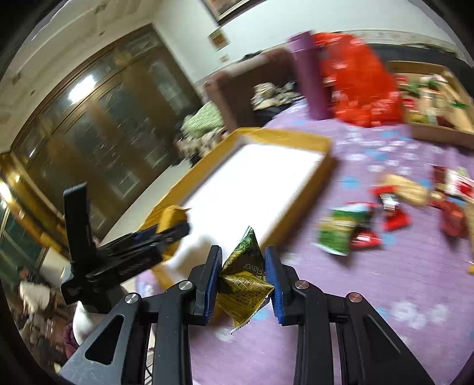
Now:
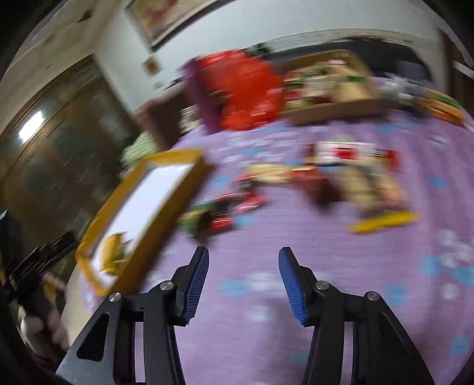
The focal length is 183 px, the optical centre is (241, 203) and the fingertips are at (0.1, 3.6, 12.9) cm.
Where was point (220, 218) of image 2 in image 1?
[366, 232]
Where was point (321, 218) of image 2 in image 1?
[450, 252]
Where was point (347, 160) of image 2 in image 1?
[466, 196]
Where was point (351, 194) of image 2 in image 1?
[472, 234]
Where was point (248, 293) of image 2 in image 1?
[393, 323]
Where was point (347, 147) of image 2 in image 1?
[466, 183]
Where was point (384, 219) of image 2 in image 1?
out of view
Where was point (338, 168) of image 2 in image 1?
[462, 203]
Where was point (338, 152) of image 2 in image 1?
[460, 185]
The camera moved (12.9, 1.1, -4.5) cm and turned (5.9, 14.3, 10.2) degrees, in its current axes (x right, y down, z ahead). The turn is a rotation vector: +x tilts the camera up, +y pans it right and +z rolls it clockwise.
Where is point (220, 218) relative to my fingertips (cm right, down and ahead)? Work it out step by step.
Match in image 1: (366, 232)
Lens distortion: too large to triangulate
Estimated depth ≈ 23.6 cm
Right of the camera = (x − centre x) × depth / focal length = (220 − 241) × 23.6 / 183 = -2.7 cm
Down from the camera = (y − centre y) × depth / focal length = (218 − 203) × 23.6 / 183 = 1.9 cm
Offset = (right, down, depth) − fingertips = (-2.7, 1.9, 23.6) − (0.1, 3.6, 12.9) = (-2.8, -1.7, 10.7) cm
Between the fingers? no
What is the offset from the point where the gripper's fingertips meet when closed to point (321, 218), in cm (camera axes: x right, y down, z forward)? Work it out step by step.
Match in image 1: (450, 252)
Lens distortion: too large to triangulate
Estimated depth ≈ 19.2 cm
Right of the camera ≈ 9.0 cm
Down from the camera ≈ 1.7 cm
Offset = (right, down, depth) − fingertips = (9.0, 1.7, 19.2) − (0.1, 3.6, 12.9) = (8.9, -1.9, 6.3) cm
Between the fingers? no
